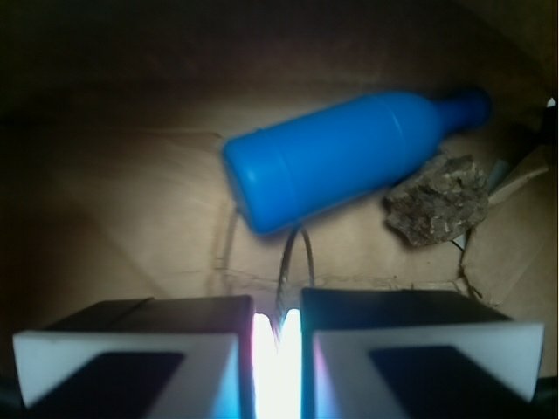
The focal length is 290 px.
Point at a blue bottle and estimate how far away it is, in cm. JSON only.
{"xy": [345, 157], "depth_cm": 9.0}
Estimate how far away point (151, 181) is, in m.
0.109
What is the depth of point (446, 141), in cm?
12.1
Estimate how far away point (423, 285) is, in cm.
11.6
